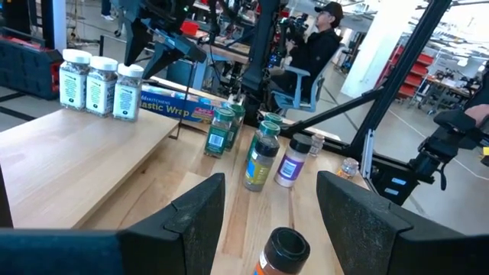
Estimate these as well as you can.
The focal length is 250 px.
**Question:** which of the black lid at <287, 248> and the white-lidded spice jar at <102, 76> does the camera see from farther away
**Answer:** the white-lidded spice jar

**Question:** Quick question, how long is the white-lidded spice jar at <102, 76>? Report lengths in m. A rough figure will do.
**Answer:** approx. 0.11 m

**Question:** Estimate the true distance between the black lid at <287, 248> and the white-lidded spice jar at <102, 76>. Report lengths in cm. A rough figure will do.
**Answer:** approx. 42 cm

